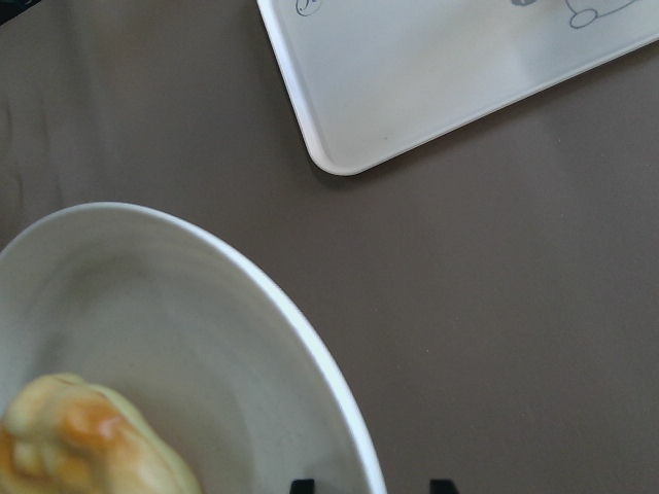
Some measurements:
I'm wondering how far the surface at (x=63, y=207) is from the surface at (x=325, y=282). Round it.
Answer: Approx. 30 cm.
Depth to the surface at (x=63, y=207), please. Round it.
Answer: Approx. 49 cm.
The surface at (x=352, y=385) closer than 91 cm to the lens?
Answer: Yes.
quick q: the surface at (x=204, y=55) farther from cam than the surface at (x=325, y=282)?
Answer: Yes.
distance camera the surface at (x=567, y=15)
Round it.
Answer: Approx. 35 cm.
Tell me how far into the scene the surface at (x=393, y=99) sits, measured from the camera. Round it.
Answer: Approx. 39 cm.
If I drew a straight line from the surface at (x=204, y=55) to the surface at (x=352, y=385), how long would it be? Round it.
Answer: Approx. 33 cm.
